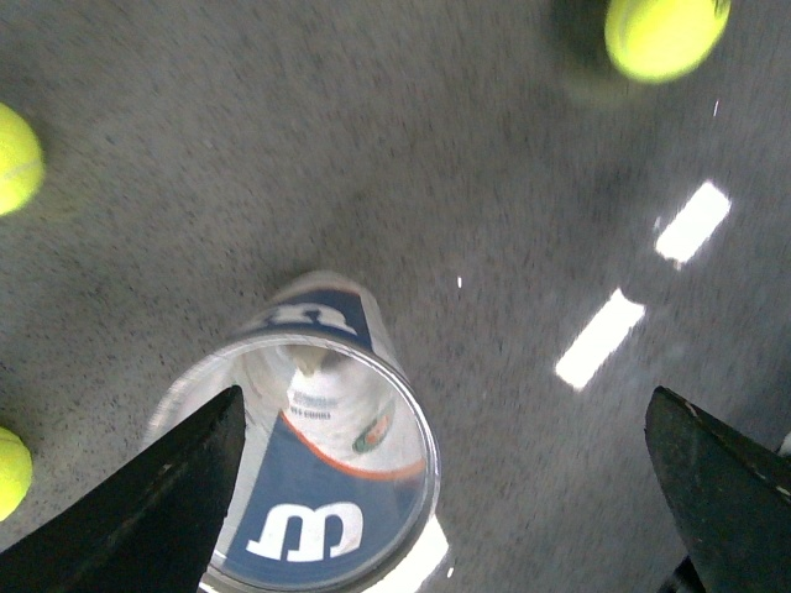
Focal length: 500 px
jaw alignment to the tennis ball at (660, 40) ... right by 0.142 metres, up by 0.060 metres
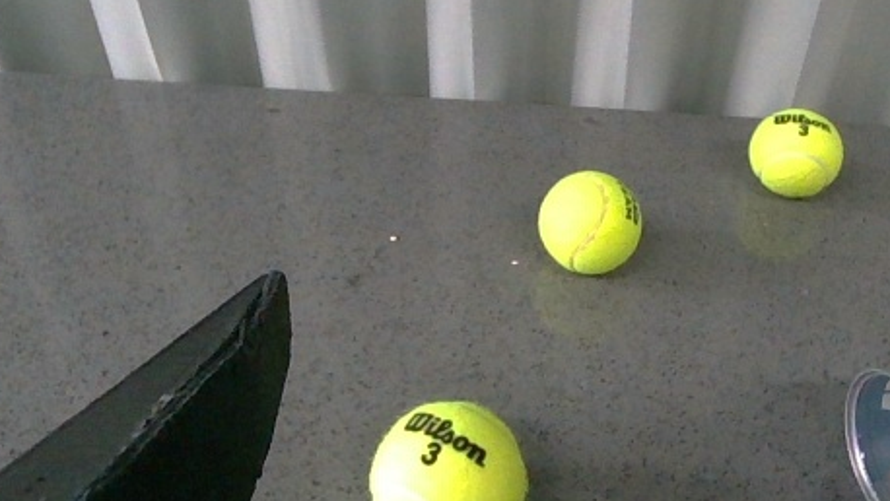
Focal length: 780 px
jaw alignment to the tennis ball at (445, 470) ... left by 0.042 metres, down by 0.202 metres
